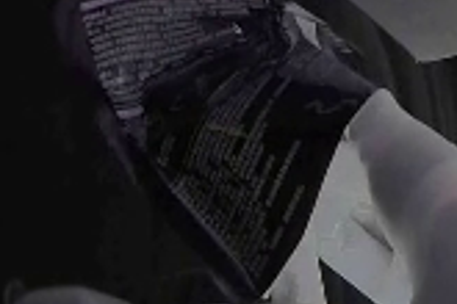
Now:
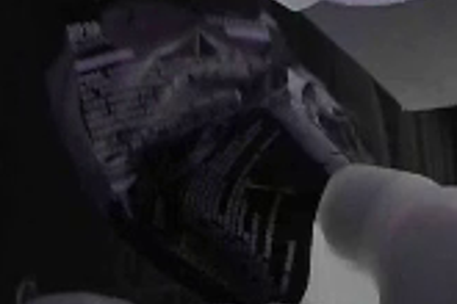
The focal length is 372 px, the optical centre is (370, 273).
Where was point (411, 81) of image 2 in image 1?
[422, 27]
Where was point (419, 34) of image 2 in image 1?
out of view
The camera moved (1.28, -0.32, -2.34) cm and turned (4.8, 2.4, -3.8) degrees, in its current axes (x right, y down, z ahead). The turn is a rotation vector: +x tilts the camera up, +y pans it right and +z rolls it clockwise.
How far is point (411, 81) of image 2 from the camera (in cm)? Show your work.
Same point in image 1: (422, 27)
Lens distortion: too large to triangulate
Depth ≈ 61.6 cm
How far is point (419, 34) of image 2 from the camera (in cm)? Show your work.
Same point in image 1: out of view, so can't triangulate
Depth ≈ 47.6 cm
